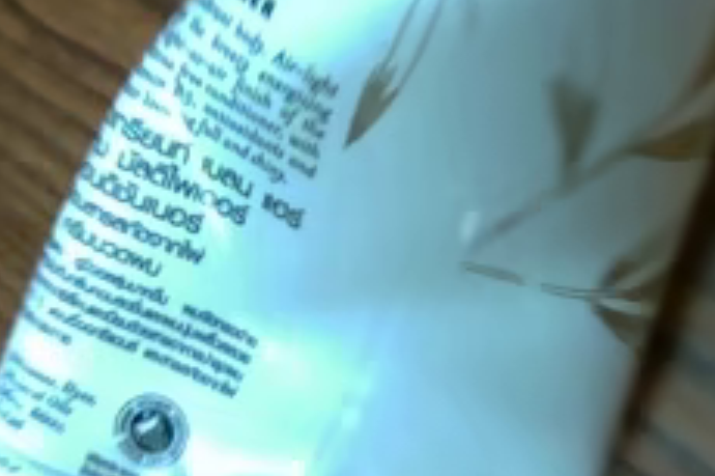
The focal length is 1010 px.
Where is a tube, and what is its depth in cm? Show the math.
Pixel: (296, 427)
Edges: (56, 219), (617, 415)
Apparent size = sqrt((617 - 56)^2 + (415 - 219)^2) = 594 px
Physical size: about 6.7 cm
Distance = focal length * physical size / apparent size = 1010 * 6.7 / 594 = 11.4 cm
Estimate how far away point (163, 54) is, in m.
0.106
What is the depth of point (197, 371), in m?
0.112
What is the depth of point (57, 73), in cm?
15.9
